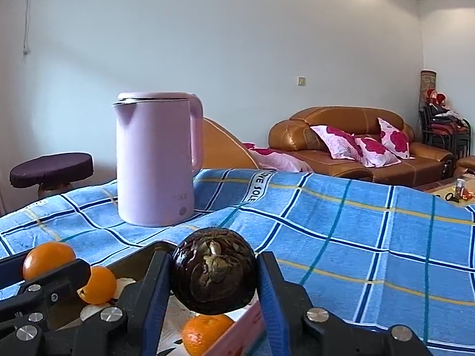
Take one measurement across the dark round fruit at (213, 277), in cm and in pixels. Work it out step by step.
Actual span ≈ 3.5 cm
Opposite edges: (213, 227), (213, 314)
Span in the image = 314 - 227 = 87 px
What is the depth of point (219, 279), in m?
0.10
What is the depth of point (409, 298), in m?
0.25
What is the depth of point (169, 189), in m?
0.46
